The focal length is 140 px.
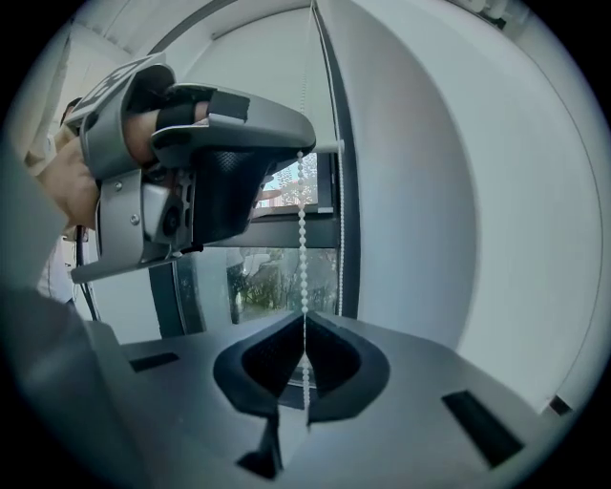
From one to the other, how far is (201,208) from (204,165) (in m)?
0.037

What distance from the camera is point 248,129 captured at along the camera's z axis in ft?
0.273

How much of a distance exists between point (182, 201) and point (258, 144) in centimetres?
8.0

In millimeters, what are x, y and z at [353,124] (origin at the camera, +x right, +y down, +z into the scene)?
(96, -238, 235)

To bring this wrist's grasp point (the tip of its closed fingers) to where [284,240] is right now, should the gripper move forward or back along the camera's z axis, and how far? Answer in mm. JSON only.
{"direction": "forward", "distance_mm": 223}

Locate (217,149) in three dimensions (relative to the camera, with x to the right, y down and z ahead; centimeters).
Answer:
(-6.6, -6.9, 8.6)

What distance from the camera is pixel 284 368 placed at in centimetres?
6.1

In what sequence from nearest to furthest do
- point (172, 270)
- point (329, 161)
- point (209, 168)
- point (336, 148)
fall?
point (209, 168)
point (336, 148)
point (329, 161)
point (172, 270)

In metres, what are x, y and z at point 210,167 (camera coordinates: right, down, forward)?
(-0.080, -0.064, 0.101)

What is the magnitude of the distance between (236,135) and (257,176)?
38 mm

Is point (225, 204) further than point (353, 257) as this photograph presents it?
No

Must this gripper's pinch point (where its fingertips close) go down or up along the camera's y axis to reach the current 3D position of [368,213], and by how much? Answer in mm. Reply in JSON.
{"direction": "up", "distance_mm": 104}

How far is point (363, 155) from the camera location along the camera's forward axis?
0.226m

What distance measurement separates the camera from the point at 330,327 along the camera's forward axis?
0.063m

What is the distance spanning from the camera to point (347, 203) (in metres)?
0.247

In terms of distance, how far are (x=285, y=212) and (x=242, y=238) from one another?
0.134 metres

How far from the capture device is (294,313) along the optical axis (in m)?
0.080

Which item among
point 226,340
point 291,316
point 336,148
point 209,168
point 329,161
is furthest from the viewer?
point 329,161

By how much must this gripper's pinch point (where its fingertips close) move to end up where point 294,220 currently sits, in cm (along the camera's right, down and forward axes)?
(-1.9, -10.4, 21.3)

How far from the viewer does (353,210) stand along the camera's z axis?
245mm

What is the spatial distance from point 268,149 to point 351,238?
19.4 centimetres

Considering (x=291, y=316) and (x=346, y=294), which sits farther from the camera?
(x=346, y=294)

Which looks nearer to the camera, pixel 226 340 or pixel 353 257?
pixel 226 340

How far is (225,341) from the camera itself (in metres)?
0.047

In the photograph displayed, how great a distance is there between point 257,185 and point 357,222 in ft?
0.604

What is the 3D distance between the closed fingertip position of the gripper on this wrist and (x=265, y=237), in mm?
257

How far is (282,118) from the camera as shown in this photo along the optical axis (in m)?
0.096
